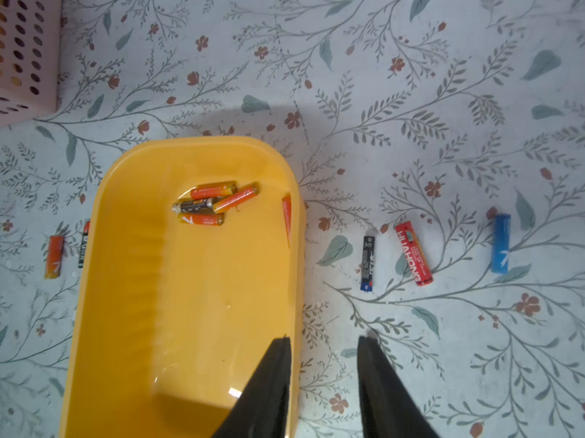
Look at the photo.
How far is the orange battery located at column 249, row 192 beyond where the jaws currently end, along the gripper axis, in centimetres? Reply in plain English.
Depth-wise, along the approach, the orange battery located at column 249, row 192 lies in front of the fingers by 15.0 cm.
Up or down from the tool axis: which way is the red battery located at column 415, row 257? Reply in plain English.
To aim directly at the red battery located at column 415, row 257, the end effector must shift, in its own frame, down.
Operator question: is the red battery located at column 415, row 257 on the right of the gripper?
Yes.
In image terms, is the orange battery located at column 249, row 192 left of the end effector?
Yes.
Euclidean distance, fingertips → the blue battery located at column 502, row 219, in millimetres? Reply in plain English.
The distance from the fingertips to the blue battery located at column 502, row 219 is 174 mm.
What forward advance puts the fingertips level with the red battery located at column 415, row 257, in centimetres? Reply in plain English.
The fingertips would come level with the red battery located at column 415, row 257 after a forward move of 9.6 cm.
